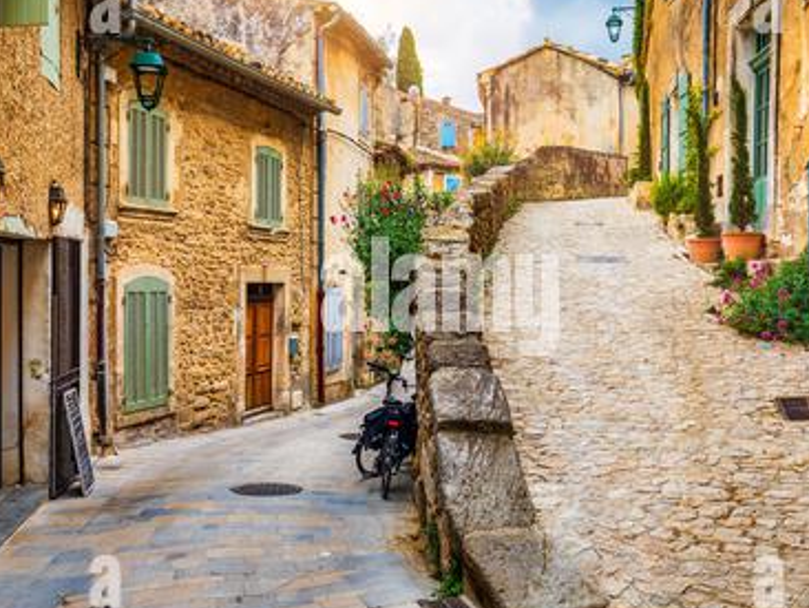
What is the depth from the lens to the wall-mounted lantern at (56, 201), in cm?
743.4
